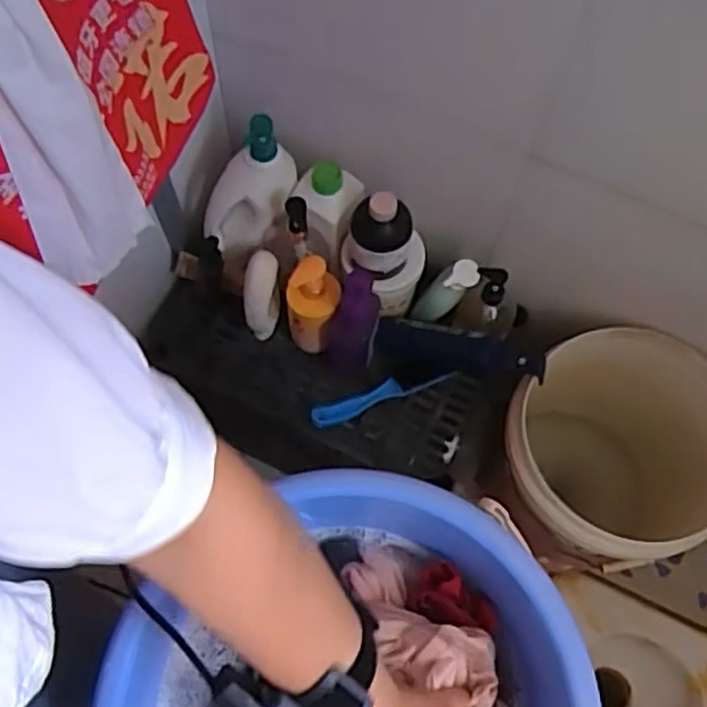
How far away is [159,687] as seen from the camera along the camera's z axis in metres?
0.546

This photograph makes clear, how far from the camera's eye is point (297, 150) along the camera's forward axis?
104.4cm

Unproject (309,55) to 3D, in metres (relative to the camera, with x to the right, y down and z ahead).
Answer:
(-0.053, -0.357, 0.902)

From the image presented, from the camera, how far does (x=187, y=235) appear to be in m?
1.102

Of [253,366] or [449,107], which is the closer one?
[449,107]

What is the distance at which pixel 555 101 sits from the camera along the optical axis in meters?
0.852

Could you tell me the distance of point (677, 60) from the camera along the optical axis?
2.446 ft

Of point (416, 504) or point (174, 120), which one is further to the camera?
point (174, 120)

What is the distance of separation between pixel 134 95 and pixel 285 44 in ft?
0.746

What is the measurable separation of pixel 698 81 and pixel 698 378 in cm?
45.5

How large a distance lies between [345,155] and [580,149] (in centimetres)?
30.9

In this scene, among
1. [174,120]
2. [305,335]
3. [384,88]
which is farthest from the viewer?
[305,335]

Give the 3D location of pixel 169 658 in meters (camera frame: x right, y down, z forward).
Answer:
(-0.137, 0.227, 0.549)

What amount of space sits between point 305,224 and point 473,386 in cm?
32.5

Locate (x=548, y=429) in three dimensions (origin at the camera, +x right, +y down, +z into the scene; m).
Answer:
(0.335, 0.132, 1.288)

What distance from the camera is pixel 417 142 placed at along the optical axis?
38.45 inches

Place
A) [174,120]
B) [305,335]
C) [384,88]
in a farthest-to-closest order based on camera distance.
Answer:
[305,335] → [384,88] → [174,120]

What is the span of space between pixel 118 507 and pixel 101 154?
1.426 ft

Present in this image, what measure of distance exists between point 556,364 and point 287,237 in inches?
18.09

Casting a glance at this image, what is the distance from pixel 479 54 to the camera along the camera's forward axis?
2.674 ft

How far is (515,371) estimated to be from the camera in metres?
1.029

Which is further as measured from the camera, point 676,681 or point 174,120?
point 676,681

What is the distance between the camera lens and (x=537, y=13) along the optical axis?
0.737 metres
